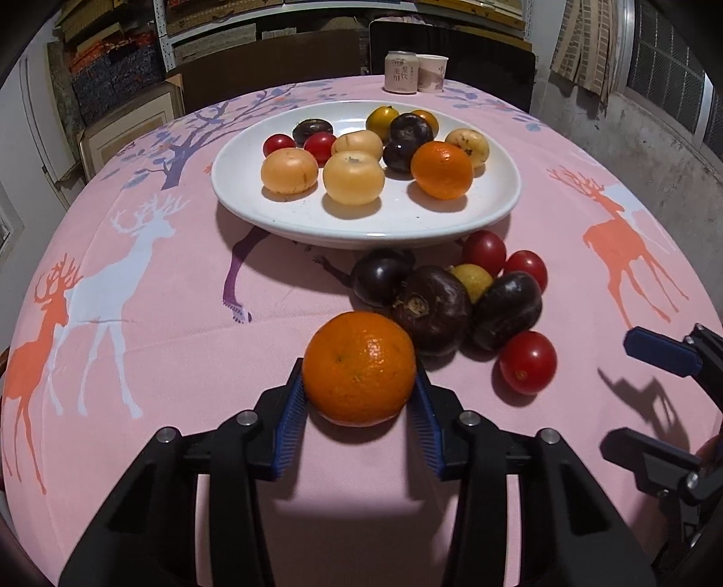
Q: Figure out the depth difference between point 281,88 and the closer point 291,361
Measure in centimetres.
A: roughly 33.1 cm
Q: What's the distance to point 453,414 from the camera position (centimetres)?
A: roughly 8.0 cm
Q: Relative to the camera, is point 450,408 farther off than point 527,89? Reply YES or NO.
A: NO
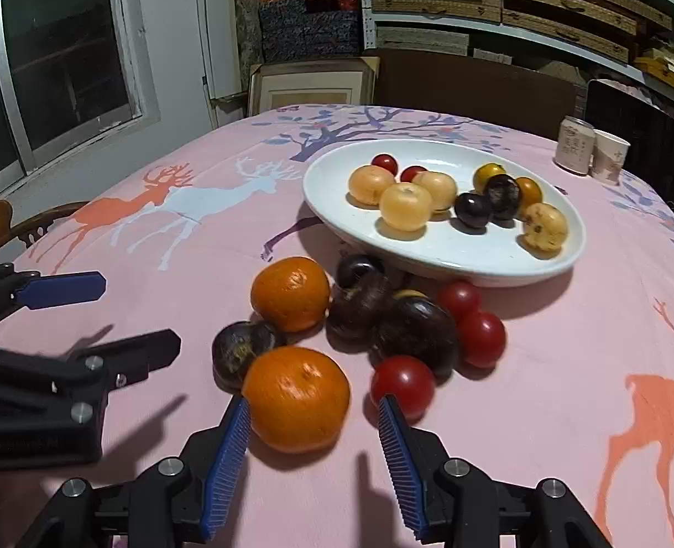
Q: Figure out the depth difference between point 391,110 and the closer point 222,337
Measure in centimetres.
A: roughly 50.3 cm
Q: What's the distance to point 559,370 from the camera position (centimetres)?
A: roughly 16.9 cm
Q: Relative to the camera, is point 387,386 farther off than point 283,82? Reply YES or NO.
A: NO
